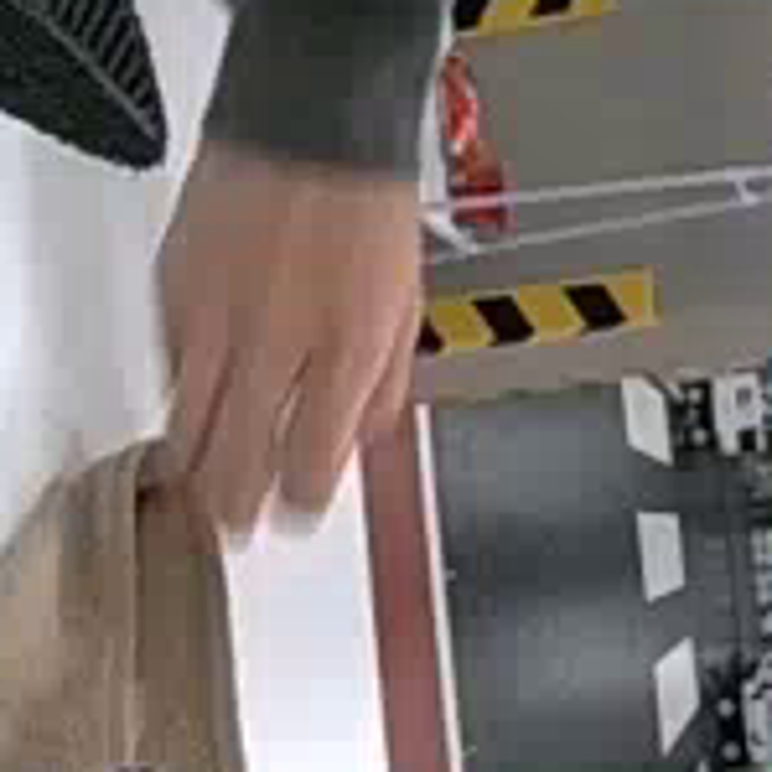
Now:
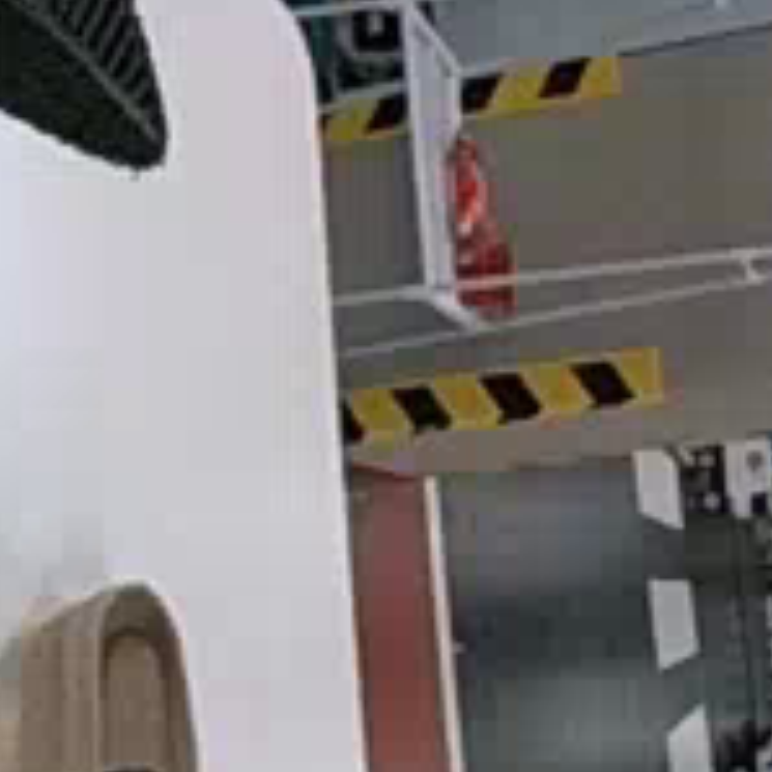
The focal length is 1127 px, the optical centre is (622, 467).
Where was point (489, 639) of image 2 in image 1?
[481, 568]
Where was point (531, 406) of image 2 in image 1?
[523, 329]
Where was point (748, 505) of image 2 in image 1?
[736, 440]
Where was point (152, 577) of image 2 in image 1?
hidden
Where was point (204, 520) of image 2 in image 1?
hidden
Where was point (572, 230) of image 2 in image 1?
[566, 151]
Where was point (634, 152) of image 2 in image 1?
[629, 71]
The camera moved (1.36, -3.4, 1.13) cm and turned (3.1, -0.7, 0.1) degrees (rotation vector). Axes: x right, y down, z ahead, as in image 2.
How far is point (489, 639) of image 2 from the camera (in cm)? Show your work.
In image 1: (481, 568)
Lens distortion: small
Without the rotation = (481, 568) rotated by (-3.1, 0.7, -0.1) degrees = (494, 630)
Parallax in y = 630 - 639 = -9 px, too small to triangulate
Estimated depth ~ 364.1 cm
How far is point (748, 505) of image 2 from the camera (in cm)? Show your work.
In image 1: (736, 440)
Lens distortion: small
Without the rotation = (736, 440) rotated by (-3.1, 0.7, -0.1) degrees = (750, 501)
Parallax in y = 501 - 505 = -4 px, too small to triangulate
Estimated depth ~ 932.8 cm
